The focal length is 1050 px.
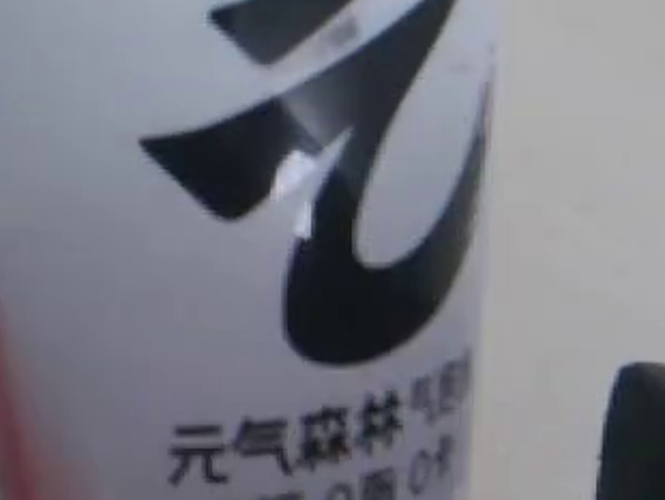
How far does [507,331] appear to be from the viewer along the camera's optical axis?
16.3 centimetres

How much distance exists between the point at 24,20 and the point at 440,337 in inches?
1.85

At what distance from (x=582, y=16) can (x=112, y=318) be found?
9.3 centimetres

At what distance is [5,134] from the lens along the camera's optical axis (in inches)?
3.37

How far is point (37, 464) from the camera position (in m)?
0.094

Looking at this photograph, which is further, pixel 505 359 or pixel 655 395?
pixel 505 359

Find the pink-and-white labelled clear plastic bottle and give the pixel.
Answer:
(200,207)

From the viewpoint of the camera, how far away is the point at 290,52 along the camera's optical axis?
8.5cm

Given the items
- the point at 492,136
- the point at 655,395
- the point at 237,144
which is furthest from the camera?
the point at 492,136

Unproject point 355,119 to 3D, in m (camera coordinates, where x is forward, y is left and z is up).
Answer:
(0.088, -0.002, 0.011)

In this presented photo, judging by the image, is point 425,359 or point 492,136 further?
point 492,136

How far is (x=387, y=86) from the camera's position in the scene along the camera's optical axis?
0.291 feet

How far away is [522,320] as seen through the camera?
0.163 metres

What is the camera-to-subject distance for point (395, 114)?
0.090 meters

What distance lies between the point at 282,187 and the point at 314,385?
1.8 cm

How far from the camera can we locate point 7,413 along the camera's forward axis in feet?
0.306

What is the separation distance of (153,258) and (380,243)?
0.020 metres

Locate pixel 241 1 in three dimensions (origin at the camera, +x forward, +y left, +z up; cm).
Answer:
(8.4, 0.7, 2.0)
